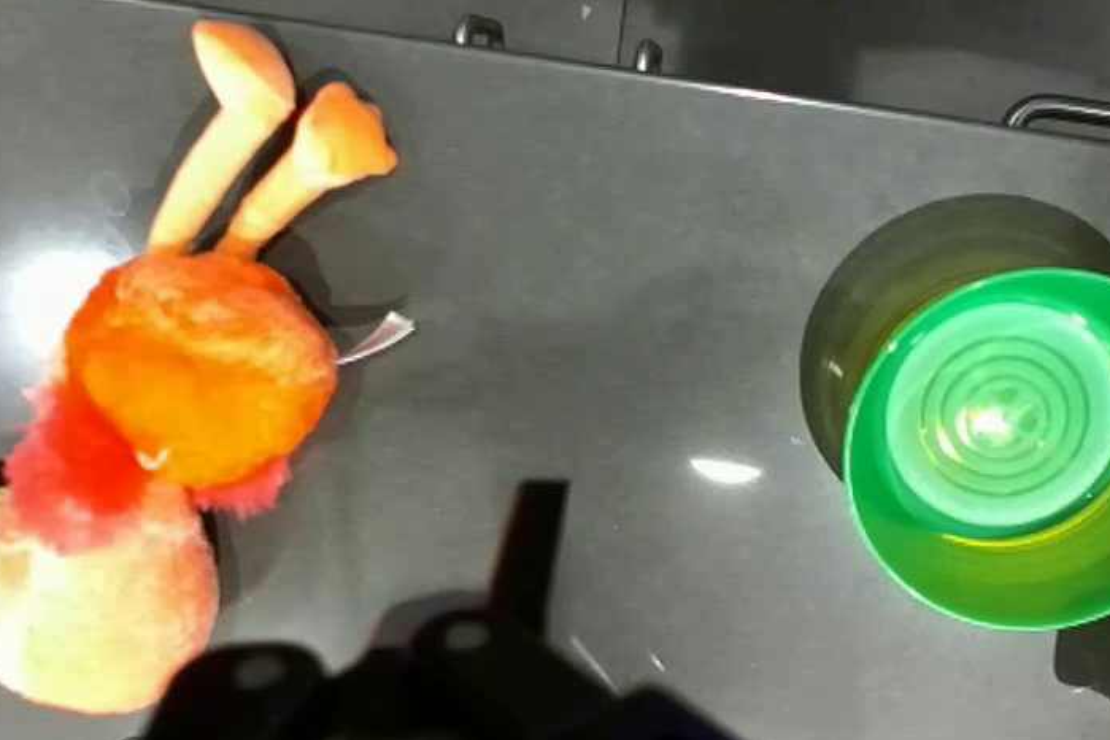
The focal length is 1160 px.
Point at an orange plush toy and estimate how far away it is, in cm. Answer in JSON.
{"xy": [185, 396], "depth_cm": 35.3}
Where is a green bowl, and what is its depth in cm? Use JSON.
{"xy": [1037, 427], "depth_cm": 41.1}
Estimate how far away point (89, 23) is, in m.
0.397
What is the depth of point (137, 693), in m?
0.405
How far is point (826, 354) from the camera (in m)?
0.416
